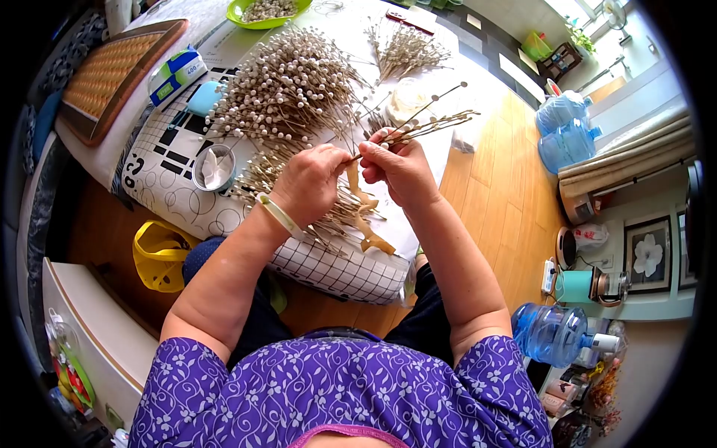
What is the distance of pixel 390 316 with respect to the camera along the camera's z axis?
749mm

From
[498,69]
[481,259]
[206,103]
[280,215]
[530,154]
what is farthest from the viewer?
[498,69]

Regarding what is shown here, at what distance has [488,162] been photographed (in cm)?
95.2

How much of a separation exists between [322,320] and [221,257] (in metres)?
0.561

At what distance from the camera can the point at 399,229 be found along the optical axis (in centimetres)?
39.8

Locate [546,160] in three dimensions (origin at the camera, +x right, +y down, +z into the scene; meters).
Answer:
(1.232, -0.383, 1.041)

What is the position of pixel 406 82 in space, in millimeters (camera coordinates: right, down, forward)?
(101, -267, 378)

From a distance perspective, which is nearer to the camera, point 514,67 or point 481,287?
point 481,287

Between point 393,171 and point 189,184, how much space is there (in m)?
0.354

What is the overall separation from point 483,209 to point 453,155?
27.5 cm

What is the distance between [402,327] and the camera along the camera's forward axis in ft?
1.321

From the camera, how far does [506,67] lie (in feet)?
3.987

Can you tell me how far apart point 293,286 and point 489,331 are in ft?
2.015

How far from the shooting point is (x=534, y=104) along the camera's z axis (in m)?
1.218

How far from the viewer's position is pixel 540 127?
1.073 meters

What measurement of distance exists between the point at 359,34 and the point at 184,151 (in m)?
0.505

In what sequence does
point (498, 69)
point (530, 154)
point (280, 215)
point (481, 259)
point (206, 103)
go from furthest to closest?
point (498, 69), point (530, 154), point (206, 103), point (481, 259), point (280, 215)

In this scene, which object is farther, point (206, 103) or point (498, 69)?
point (498, 69)

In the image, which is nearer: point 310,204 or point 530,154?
point 310,204

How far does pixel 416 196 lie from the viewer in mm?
264

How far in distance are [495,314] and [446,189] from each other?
71.1cm

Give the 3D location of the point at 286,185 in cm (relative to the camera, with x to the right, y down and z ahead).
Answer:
(-7.7, -4.0, 25.1)

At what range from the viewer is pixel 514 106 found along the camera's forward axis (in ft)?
3.518
